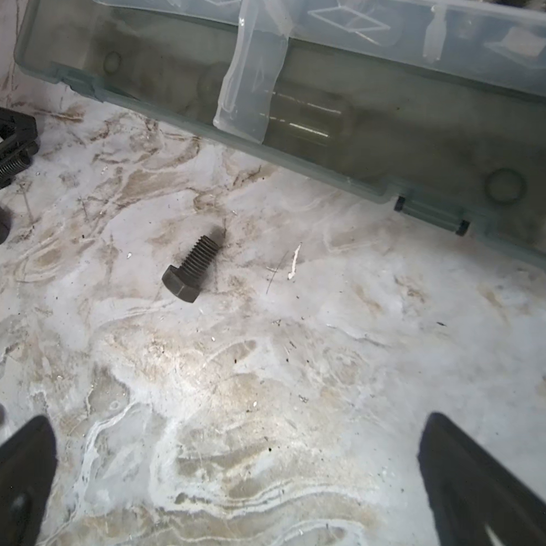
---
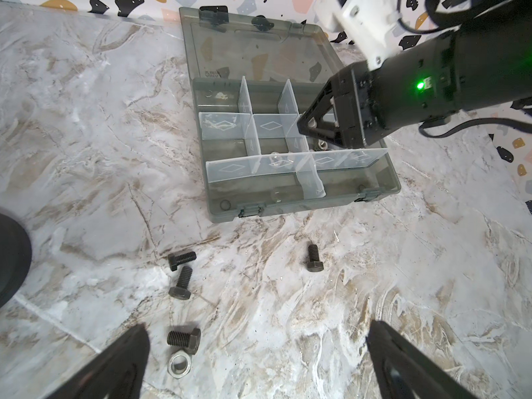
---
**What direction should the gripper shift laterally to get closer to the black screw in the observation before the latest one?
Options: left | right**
left

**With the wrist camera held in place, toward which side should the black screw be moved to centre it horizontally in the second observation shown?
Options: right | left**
right

